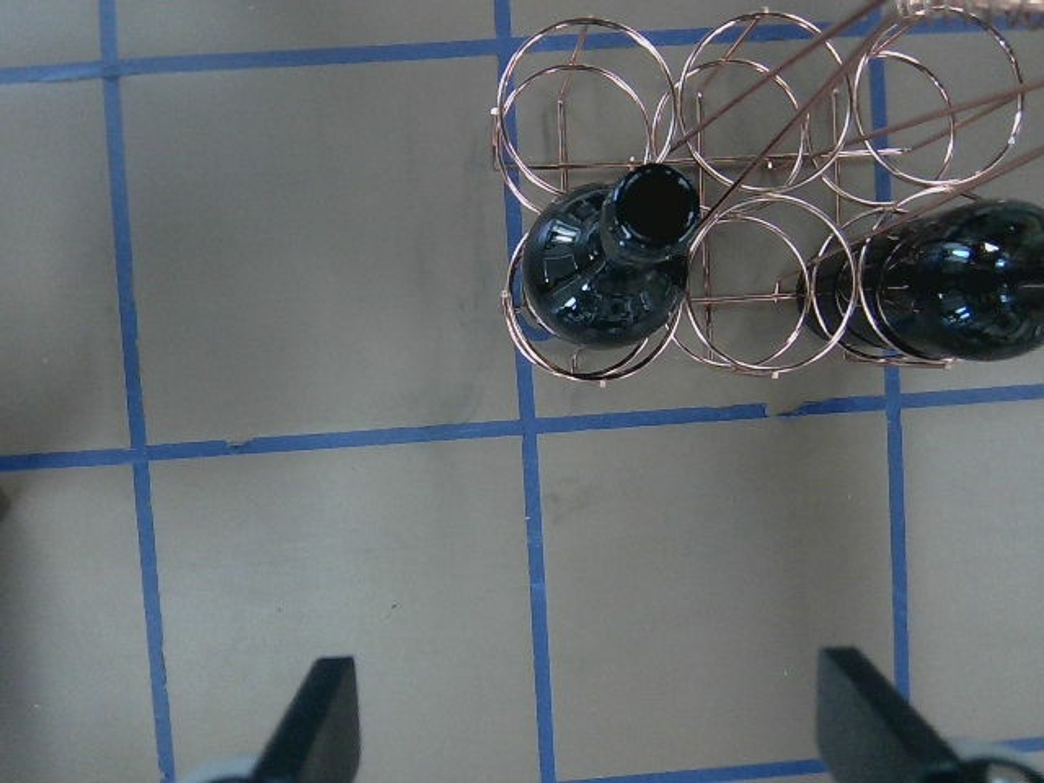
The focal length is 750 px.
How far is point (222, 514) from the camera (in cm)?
47.5
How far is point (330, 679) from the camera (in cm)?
13.3
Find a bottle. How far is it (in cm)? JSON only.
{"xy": [632, 294], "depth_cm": 30.6}
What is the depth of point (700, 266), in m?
0.48
